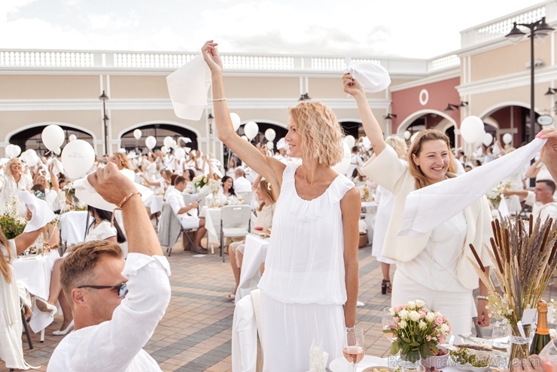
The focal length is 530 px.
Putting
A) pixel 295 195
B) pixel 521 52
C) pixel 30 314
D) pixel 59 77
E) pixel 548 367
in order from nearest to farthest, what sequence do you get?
pixel 548 367 → pixel 295 195 → pixel 30 314 → pixel 521 52 → pixel 59 77

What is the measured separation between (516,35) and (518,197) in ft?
9.70

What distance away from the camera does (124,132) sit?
2347cm

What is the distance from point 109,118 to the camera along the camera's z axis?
22500 mm

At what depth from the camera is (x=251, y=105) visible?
78.4 feet

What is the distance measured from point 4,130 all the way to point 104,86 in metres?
4.37

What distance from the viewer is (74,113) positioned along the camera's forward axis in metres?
22.2

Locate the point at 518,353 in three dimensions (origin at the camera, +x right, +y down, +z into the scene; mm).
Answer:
(802, 560, 1757)

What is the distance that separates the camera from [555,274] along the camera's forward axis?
641 centimetres

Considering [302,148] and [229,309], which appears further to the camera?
[229,309]

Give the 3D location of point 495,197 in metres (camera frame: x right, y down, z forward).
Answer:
(2.89, 0.16, 6.98)

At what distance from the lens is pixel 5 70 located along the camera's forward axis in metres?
21.0

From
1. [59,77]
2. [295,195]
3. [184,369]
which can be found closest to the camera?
[295,195]

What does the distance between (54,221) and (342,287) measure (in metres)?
4.83

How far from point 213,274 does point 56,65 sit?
690 inches

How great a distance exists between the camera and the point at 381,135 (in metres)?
2.65

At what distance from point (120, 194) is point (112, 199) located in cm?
5

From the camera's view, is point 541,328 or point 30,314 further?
point 30,314

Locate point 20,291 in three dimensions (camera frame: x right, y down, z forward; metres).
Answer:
(-2.27, 0.92, 4.62)

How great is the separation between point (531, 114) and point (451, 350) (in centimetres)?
1021

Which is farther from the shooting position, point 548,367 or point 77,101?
point 77,101

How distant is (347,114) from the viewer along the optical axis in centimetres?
2508

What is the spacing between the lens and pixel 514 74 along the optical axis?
56.9 feet
